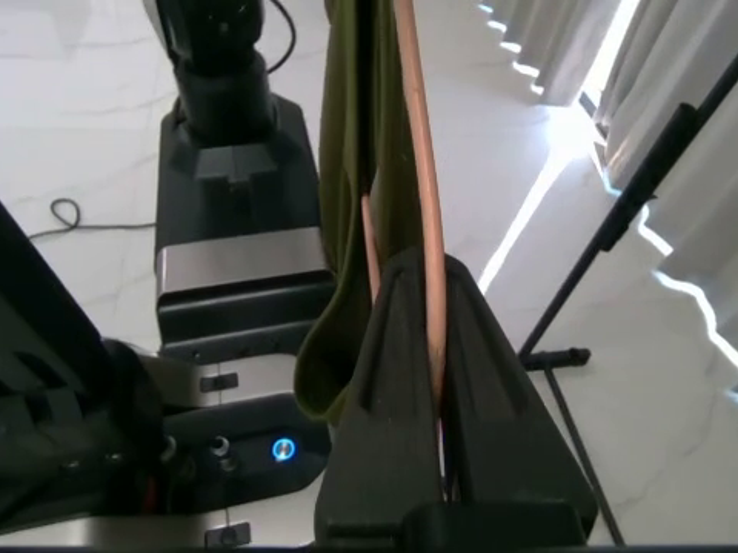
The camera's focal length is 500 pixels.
Question: depth from camera for the surface at (9, 455)
Answer: 25.6 cm

Question: How far is the surface at (688, 367) from me, looking through this camera?
Answer: 130.4 cm

Question: Given the surface at (563, 92) and the surface at (134, 467), return the one closer to the camera.
Answer: The surface at (134, 467)

